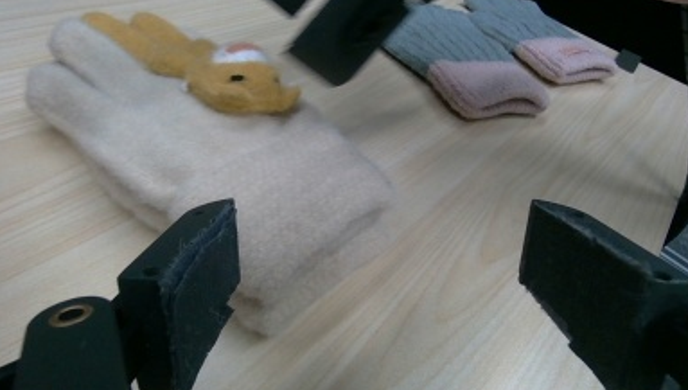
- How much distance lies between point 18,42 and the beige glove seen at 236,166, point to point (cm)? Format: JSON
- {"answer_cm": 18.8}
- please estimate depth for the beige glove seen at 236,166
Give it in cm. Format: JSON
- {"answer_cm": 14.9}
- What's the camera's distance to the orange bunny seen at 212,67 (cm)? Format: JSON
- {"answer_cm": 17.0}
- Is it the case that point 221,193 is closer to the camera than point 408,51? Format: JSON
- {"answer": true}
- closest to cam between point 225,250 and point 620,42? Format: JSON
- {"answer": "point 225,250"}
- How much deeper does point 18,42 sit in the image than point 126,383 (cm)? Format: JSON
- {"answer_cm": 18.1}
